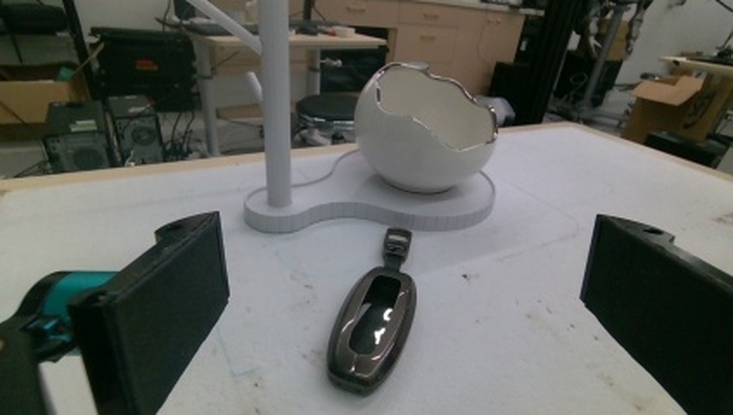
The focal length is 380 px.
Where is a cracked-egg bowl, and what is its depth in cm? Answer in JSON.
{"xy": [427, 137], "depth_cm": 30.1}
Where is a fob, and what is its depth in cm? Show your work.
Location: (372, 327)
Opposite edges: (347, 297), (410, 324)
Size in the image = sqrt((410 - 347)^2 + (324 - 297)^2) = 69 px
True size ≈ 4.0 cm
Distance from the camera = focal length * true size / size in the image = 380 * 4.0 / 69 = 22.0 cm
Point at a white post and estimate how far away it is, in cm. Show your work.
Location: (274, 104)
Opposite edges: (261, 104), (288, 103)
Size in the image = sqrt((288 - 261)^2 + (104 - 103)^2) = 27 px
True size ≈ 2.0 cm
Distance from the camera = focal length * true size / size in the image = 380 * 2.0 / 27 = 28.1 cm
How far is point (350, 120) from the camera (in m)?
1.34
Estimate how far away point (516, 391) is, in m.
0.19
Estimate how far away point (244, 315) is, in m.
0.22
